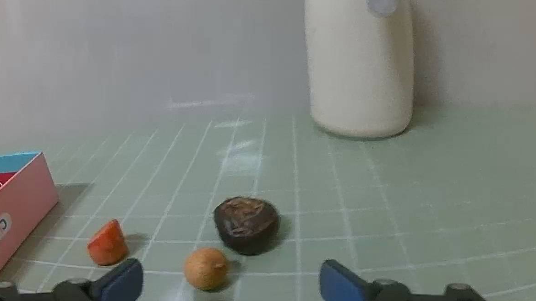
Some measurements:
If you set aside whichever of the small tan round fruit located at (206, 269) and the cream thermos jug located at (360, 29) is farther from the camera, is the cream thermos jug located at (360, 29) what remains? No
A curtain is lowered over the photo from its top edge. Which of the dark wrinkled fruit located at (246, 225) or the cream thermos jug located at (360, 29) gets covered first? The cream thermos jug
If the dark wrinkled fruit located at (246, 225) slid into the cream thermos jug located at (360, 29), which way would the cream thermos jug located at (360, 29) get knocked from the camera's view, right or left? Right
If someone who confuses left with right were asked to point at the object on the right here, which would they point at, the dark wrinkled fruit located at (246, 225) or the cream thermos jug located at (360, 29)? The dark wrinkled fruit
